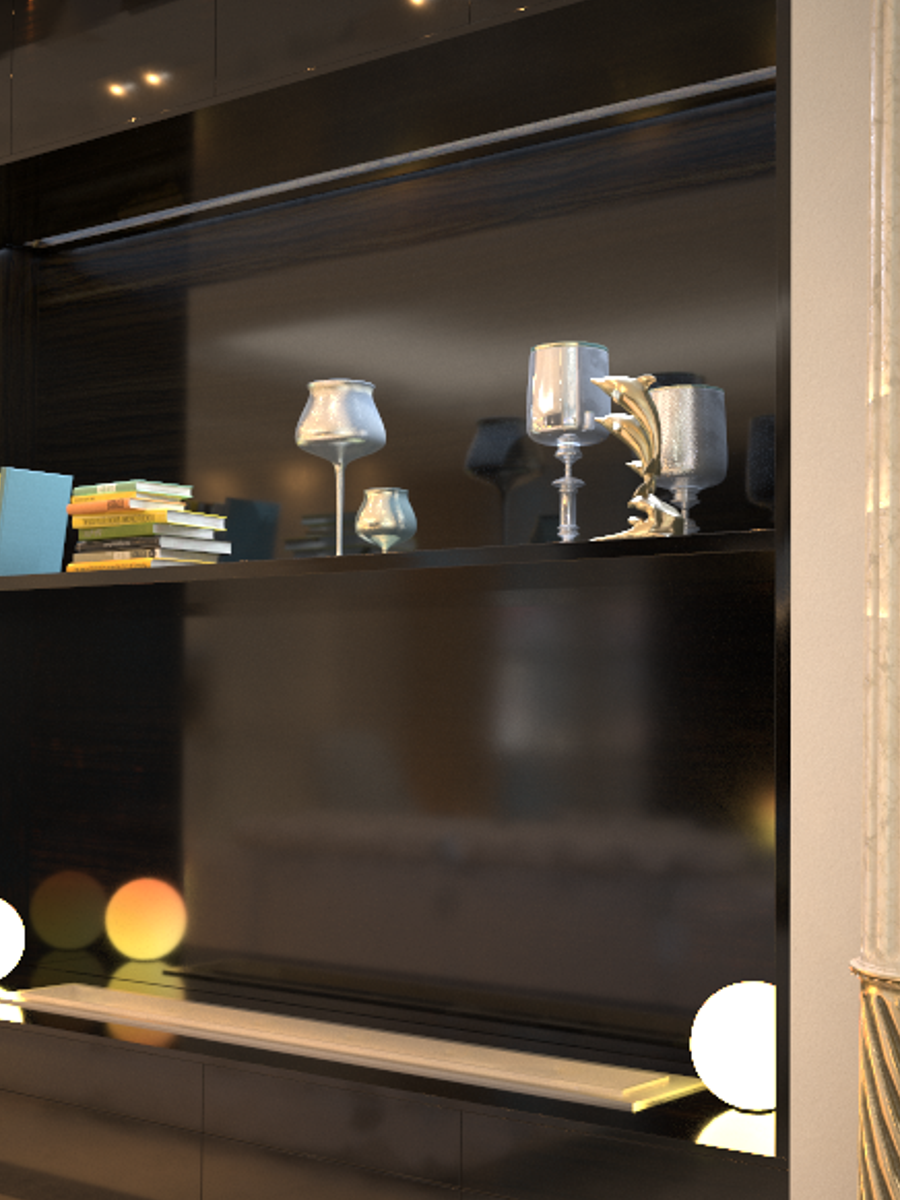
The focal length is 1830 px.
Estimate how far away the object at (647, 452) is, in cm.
313.0
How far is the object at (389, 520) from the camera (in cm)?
365.6
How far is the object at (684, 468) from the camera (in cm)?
334.7
